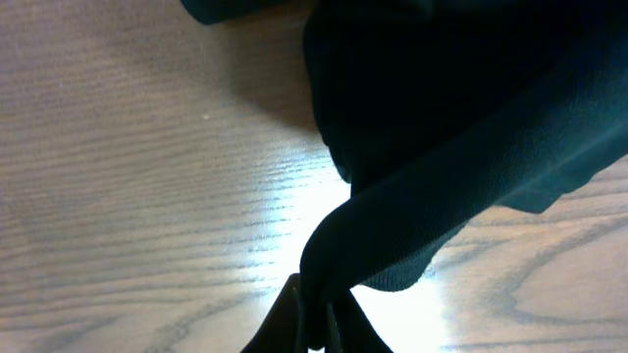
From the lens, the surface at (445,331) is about 194 millimetres away.
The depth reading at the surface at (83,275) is 174 millimetres.
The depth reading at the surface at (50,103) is 145 millimetres.
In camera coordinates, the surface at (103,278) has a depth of 175 millimetres.
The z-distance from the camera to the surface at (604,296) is 188 millimetres.
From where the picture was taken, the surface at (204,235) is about 169 millimetres away.
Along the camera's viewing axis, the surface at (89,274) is 174 millimetres out.
